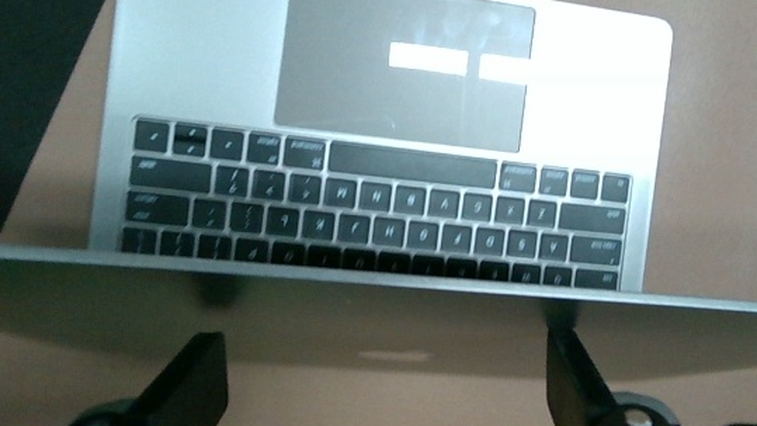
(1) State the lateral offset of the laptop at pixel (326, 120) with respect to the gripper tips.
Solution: Around 4.1 centimetres to the left.
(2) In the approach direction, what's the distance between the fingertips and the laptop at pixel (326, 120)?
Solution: 13.0 centimetres in the pointing direction.
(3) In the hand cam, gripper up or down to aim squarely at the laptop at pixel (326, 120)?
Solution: Up, in the image.
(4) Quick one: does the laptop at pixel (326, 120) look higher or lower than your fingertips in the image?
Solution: In the image, the laptop at pixel (326, 120) appears higher than the fingertips.
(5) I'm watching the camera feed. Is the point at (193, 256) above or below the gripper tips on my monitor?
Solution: In the picture, the point at (193, 256) is above the gripper tips.
